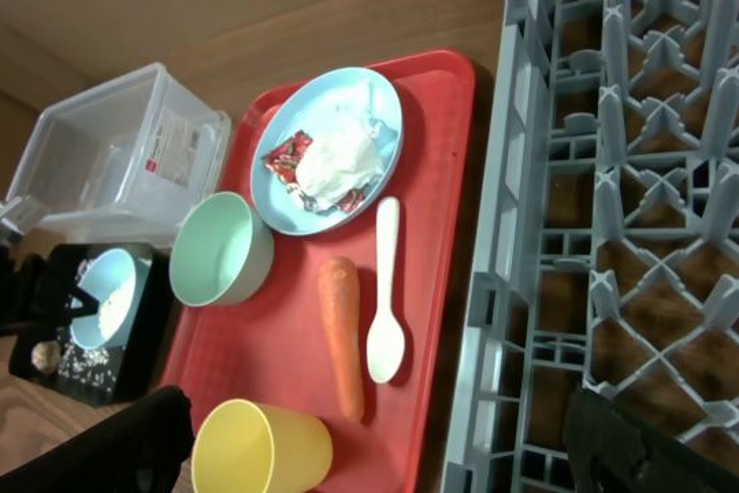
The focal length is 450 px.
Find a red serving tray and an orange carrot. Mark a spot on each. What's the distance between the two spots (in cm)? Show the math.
Red serving tray: at (248, 351), depth ≈ 43.0 cm
Orange carrot: at (340, 278), depth ≈ 36.2 cm
Gap in the image plane ≈ 12.1 cm
Depth gap = 43.0 - 36.2 = 6.8 cm
Straight-line distance = √(gap in the image plane² + depth gap²) = √(12.1² + 6.8²) = 13.9 cm
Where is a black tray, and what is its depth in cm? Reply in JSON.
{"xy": [111, 382], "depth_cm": 52.0}
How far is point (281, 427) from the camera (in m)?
0.300
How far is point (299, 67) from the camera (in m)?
0.537
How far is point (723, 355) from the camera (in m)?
0.248
